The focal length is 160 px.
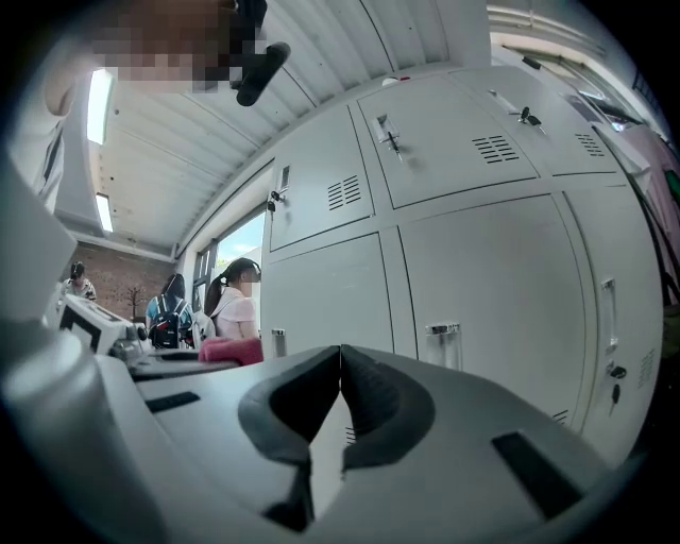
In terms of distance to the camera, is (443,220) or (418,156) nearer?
(443,220)

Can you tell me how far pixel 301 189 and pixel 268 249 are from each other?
0.17 m

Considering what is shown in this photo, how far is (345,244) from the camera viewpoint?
0.27m

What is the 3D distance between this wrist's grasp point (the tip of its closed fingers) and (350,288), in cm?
14.8

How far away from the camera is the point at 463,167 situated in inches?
7.63

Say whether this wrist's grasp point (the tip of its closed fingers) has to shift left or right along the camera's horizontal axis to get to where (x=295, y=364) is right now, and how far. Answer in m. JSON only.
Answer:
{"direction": "left", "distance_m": 0.017}

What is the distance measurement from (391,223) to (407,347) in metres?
0.18

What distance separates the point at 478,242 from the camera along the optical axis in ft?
0.56

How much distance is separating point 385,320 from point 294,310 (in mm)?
171

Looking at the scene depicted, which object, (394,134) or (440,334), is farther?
(394,134)

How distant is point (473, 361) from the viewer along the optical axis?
149 millimetres

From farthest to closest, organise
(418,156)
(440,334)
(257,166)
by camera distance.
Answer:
(257,166) → (418,156) → (440,334)

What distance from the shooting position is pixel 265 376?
0.217 feet

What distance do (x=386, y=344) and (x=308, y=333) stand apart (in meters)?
0.14

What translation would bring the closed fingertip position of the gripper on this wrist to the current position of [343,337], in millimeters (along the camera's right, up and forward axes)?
(13, -54, 133)

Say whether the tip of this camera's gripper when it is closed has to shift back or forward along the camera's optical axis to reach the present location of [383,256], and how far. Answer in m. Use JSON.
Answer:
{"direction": "forward", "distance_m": 0.129}

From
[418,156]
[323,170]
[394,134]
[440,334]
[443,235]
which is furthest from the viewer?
[323,170]

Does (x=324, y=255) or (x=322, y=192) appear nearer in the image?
(x=324, y=255)

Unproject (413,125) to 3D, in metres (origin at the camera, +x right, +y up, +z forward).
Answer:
(0.152, 0.295, 0.248)

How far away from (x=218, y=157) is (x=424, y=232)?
7.105ft

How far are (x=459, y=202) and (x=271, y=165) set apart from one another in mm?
1709

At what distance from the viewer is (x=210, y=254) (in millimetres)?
2363

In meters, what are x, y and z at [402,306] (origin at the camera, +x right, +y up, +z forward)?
(0.085, -0.051, 0.208)

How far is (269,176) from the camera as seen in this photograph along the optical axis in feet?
4.74

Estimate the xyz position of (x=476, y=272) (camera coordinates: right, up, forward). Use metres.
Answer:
(0.174, -0.004, 0.169)

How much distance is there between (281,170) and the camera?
0.43 meters

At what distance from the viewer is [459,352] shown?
0.526 ft
